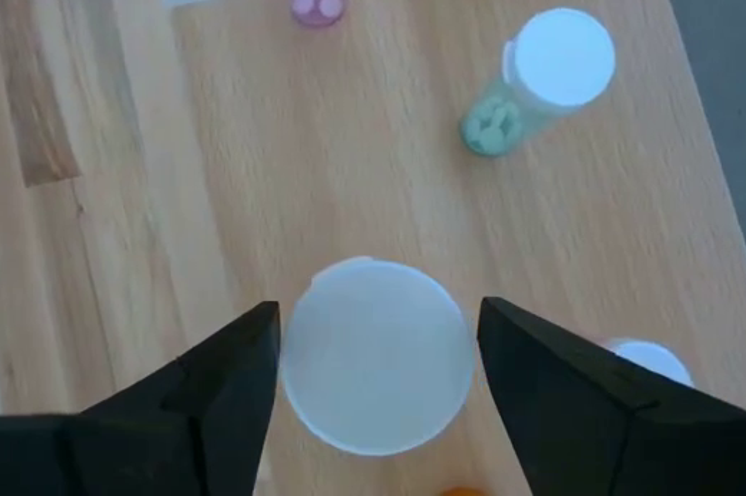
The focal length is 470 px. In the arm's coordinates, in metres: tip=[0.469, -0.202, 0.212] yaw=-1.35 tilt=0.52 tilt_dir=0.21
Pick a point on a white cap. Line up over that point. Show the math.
White cap: pixel (375, 356)
Going straight down, the gripper lands at: (382, 320)
Offset right in the image ~ -0.003 m
Offset up in the image ~ -0.006 m
Image right, in the arm's axes = (cos(yaw), sin(yaw)) = (cos(-1.35), sin(-1.35)) = (0.219, -0.976)
Image up, in the arm's axes = (-sin(yaw), cos(yaw)) = (0.976, 0.219)
Move = offset right * image right + offset up * image up = -0.003 * (0.219, -0.976) + (-0.006) * (0.976, 0.219) = (-0.007, 0.002) m
Goal = tip + move = (0.469, -0.202) + (-0.007, 0.002) = (0.462, -0.200) m
Length of the move = sqrt((-0.007)**2 + 0.002**2) = 0.007 m
Lined up to begin with (within 0.02 m)? 0.007 < 0.02, so yes
